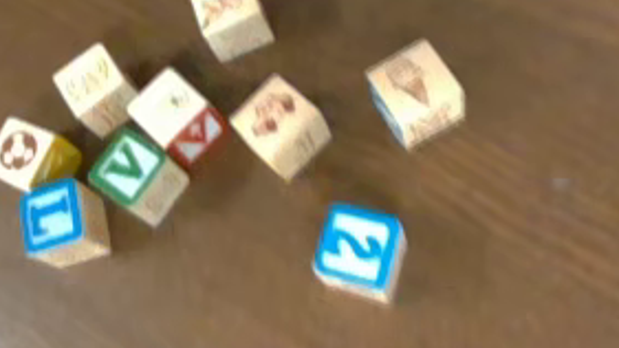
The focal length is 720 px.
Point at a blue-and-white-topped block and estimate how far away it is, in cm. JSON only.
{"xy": [360, 254], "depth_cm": 28.6}
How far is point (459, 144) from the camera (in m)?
0.324
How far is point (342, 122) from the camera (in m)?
0.344
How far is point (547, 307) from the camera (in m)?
0.289
